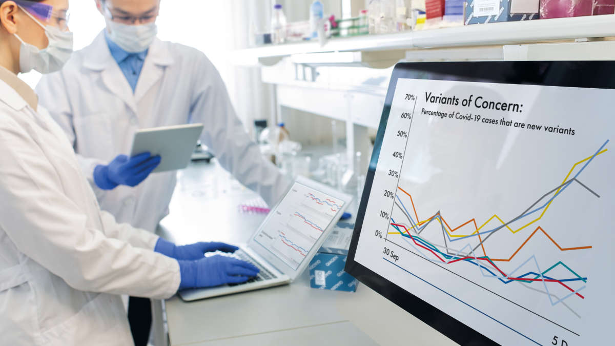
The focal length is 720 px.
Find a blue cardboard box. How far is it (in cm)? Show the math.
Position in the image: (333, 262)
Endpoints: (327, 288), (342, 222)
Apparent size = √((342 - 327)² + (288 - 222)²) = 68 px
True size ≈ 14.2 cm
Depth = focal length · true size / apparent size = 720 · 14.2 / 68 = 150.4 cm
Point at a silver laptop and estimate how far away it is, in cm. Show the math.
Position in the image: (286, 238)
Endpoints: (184, 299), (337, 190)
Apparent size = √((337 - 184)² + (299 - 190)²) = 188 px
True size ≈ 41.9 cm
Depth = focal length · true size / apparent size = 720 · 41.9 / 188 = 160.5 cm
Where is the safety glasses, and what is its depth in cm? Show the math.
Position in the image: (132, 18)
Endpoints: (105, 15), (157, 17)
Apparent size = √((157 - 105)² + (17 - 15)²) = 52 px
True size ≈ 14.3 cm
Depth = focal length · true size / apparent size = 720 · 14.3 / 52 = 198.0 cm
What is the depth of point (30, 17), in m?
1.46
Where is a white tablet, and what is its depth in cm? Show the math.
Position in the image: (168, 144)
Endpoints: (132, 148), (196, 141)
Apparent size = √((196 - 132)² + (148 - 141)²) = 64 px
True size ≈ 16.9 cm
Depth = focal length · true size / apparent size = 720 · 16.9 / 64 = 190.1 cm
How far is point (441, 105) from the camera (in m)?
1.17
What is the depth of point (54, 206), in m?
1.35
